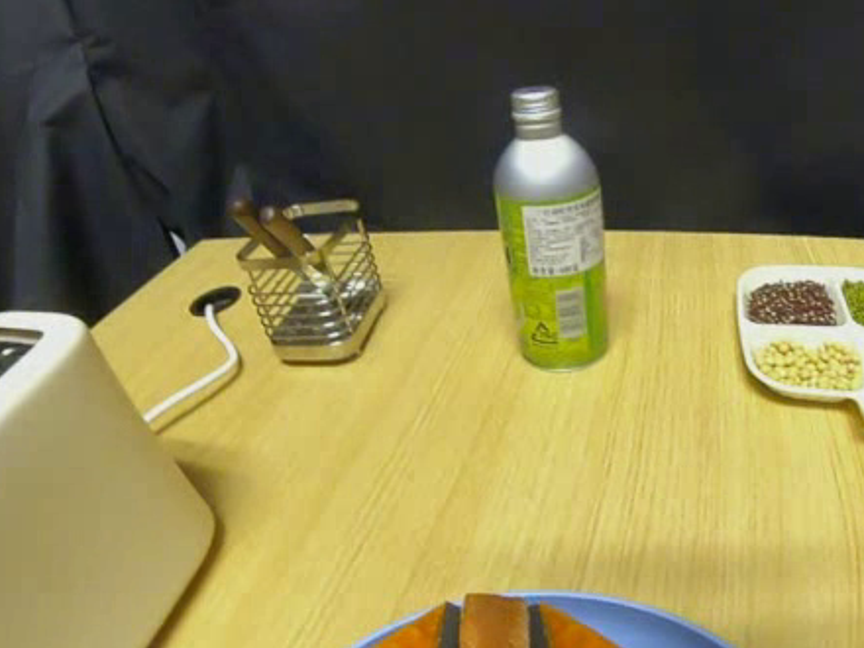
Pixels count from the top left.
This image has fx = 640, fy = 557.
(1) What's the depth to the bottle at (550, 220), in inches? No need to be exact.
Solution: 14 inches.
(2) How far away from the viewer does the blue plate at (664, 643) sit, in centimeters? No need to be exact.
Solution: 22 centimeters.
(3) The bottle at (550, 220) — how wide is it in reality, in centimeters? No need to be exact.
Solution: 6 centimeters.
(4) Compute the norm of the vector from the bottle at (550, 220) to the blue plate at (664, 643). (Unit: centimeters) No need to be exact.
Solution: 26 centimeters.
